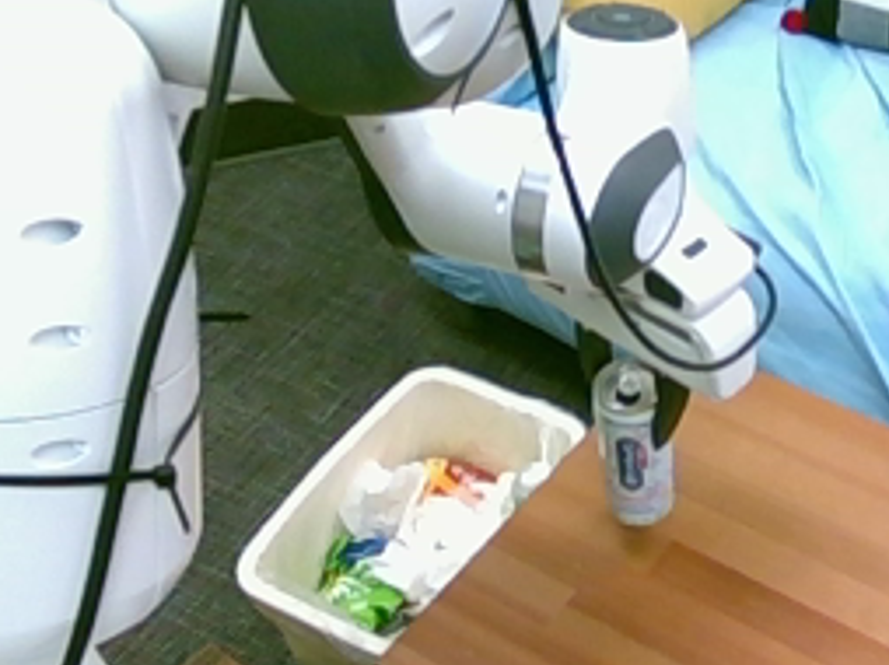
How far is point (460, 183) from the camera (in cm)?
79.5
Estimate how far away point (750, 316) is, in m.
0.93
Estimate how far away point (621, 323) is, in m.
0.98
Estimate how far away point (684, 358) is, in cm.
94.9
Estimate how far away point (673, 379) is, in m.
0.99
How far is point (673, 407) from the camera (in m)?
1.02
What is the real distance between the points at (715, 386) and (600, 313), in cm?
11.0
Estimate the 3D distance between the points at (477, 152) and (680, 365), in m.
0.23
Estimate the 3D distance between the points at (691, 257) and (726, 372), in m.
0.08
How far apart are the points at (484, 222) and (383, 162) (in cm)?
6.6
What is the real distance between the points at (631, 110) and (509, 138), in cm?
7.2
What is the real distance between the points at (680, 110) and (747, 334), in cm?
16.0
